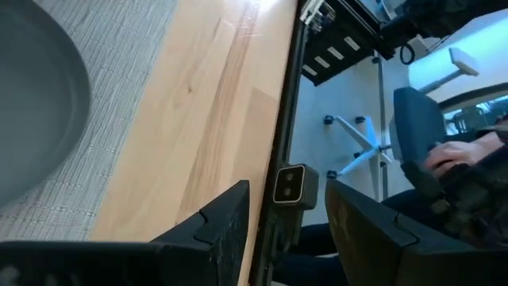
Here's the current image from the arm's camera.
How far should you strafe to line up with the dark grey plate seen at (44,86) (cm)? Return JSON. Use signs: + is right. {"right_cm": -18.8}
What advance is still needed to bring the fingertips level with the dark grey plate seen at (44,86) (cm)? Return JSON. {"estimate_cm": 12.0}
